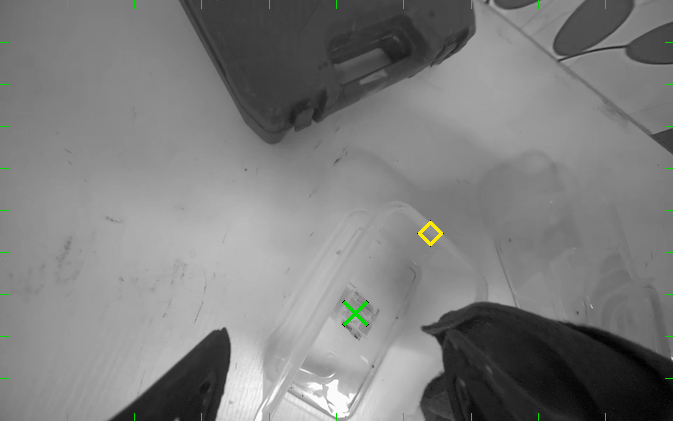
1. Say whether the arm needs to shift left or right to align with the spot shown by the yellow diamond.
right
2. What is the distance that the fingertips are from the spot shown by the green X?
13.6cm
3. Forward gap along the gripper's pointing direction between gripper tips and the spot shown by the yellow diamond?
15.6cm
